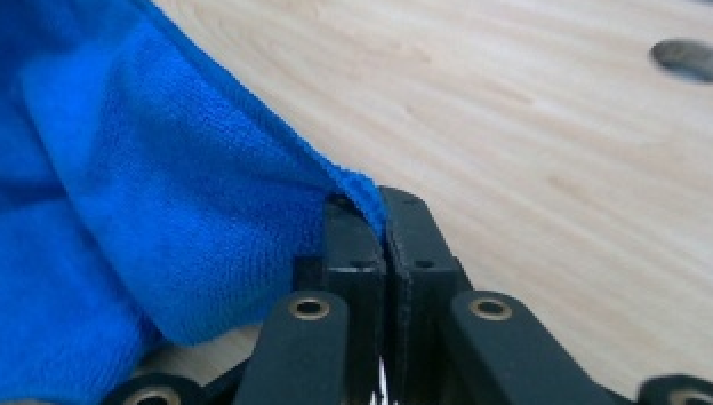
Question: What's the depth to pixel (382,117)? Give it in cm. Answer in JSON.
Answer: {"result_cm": 29.6}

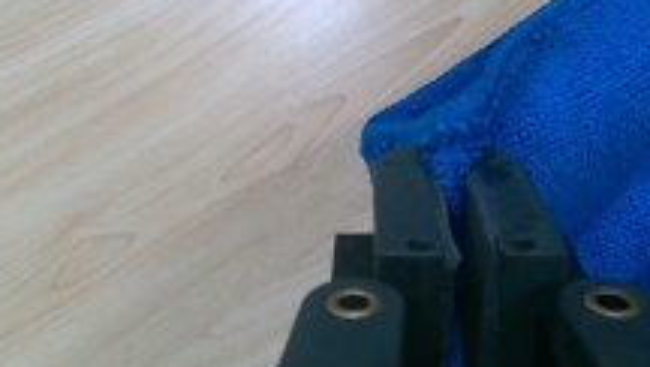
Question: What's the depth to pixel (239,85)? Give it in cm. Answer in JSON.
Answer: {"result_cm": 28.1}

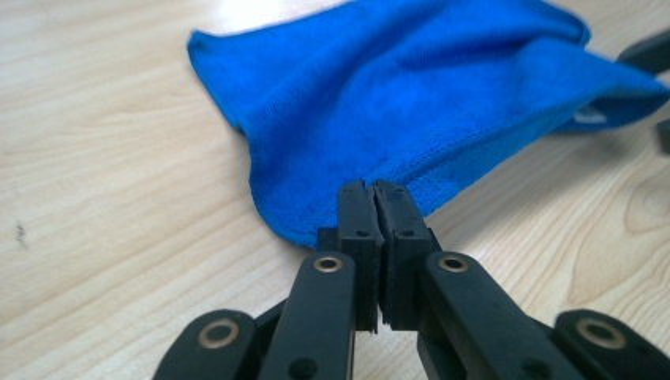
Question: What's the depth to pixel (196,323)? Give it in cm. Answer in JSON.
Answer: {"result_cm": 6.1}

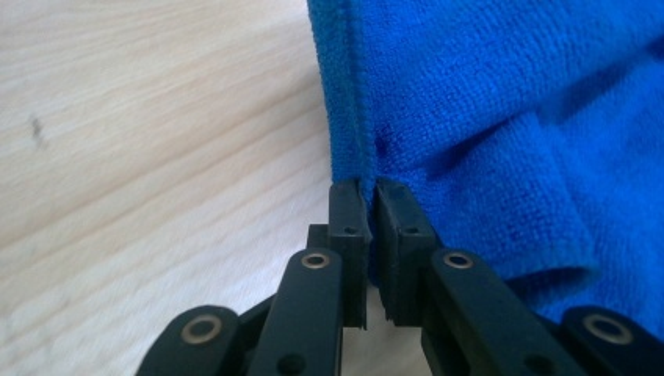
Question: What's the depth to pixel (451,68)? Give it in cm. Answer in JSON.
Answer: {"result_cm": 9.6}

